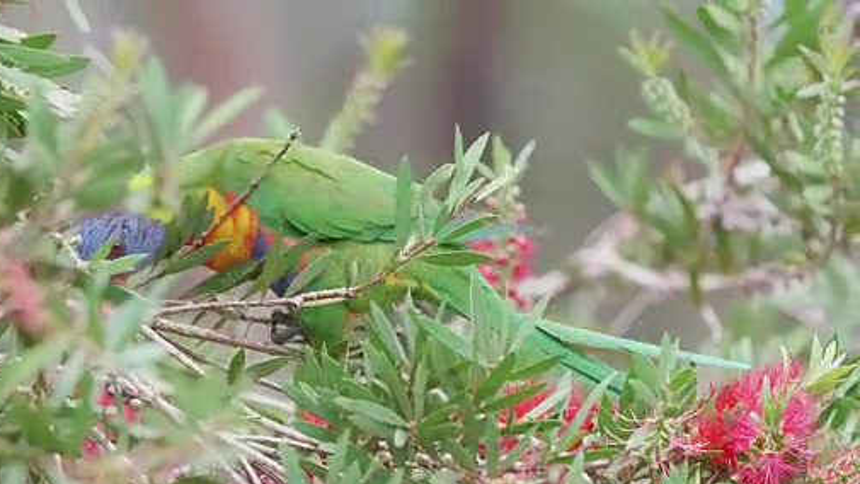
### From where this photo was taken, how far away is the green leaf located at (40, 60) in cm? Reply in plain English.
It's about 69.3 cm away.

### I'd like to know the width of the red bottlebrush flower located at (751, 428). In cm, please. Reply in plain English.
My estimate is 4.2 cm.

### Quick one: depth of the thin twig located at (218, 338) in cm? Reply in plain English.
Maybe 75.0 cm.

